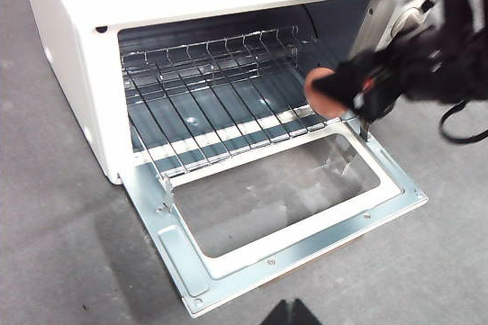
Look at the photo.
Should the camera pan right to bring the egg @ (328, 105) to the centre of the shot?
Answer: yes
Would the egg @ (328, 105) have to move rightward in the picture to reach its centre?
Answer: no
